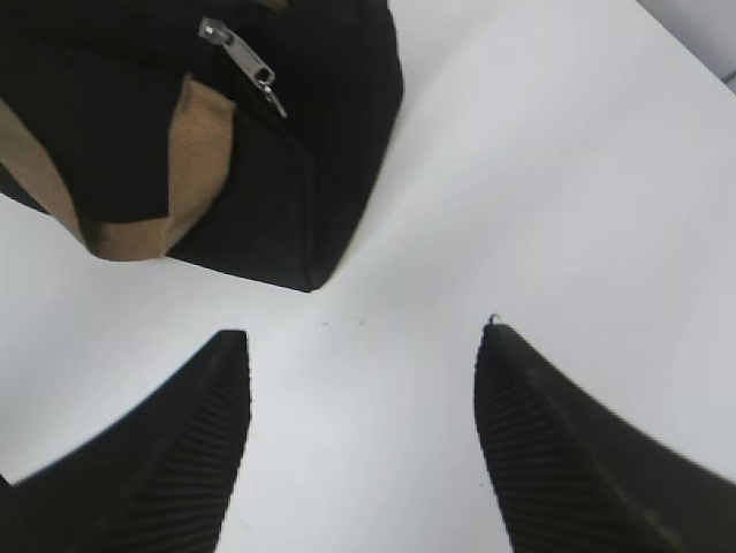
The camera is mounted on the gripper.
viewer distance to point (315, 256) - 0.319 metres
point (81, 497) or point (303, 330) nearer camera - point (81, 497)
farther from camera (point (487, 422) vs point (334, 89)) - point (334, 89)
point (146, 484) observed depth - 0.068 metres
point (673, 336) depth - 0.399 metres
